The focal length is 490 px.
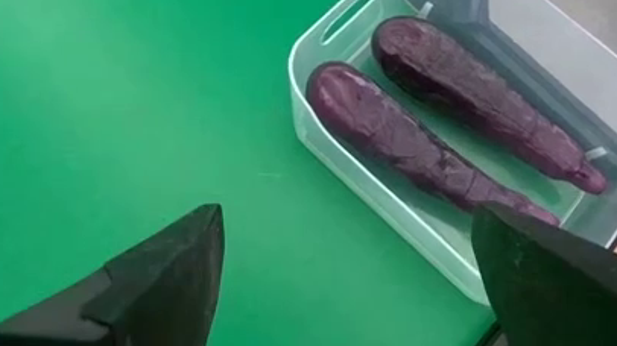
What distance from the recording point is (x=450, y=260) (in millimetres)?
276

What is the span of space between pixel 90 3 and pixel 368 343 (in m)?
0.285

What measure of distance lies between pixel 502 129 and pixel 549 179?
0.165 feet

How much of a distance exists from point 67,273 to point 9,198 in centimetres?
5.9

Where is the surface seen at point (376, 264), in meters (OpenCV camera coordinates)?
(0.041, 0.056, 0.305)

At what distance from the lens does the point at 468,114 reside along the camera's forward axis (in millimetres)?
305

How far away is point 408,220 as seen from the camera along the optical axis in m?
0.278

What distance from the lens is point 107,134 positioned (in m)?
0.305

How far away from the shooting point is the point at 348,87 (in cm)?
28.1

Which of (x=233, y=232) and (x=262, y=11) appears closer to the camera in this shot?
(x=233, y=232)

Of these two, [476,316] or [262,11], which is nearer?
[476,316]

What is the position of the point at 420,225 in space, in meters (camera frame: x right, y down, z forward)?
(0.060, 0.028, 0.268)

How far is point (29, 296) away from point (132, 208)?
0.075 metres

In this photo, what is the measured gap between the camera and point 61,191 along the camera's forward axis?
0.294 m

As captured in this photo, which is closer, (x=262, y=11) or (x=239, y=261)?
(x=239, y=261)

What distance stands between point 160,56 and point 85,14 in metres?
0.060

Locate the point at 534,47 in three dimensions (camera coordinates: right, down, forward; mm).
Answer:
(139, -78, 302)

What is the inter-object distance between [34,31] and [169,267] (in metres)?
0.308

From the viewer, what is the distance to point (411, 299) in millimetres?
302

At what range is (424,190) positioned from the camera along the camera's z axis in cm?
29.0

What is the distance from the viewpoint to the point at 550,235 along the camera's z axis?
0.086 meters
